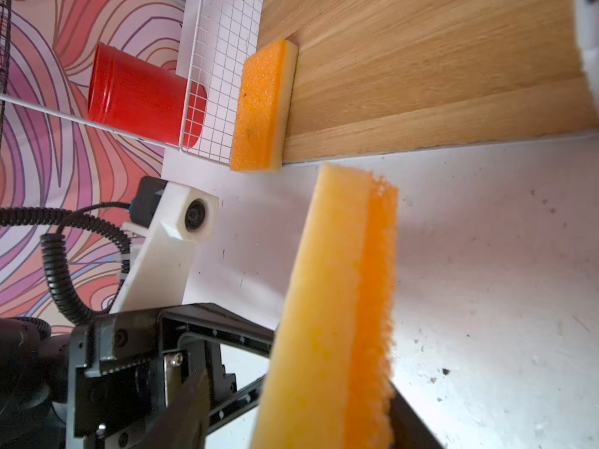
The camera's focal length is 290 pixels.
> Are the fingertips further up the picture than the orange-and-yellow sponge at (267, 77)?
no
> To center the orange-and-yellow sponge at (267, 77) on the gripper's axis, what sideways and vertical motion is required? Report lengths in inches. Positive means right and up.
[-0.4, 2.9]
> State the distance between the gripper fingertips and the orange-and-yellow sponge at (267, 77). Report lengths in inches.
10.0
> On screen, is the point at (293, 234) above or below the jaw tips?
above
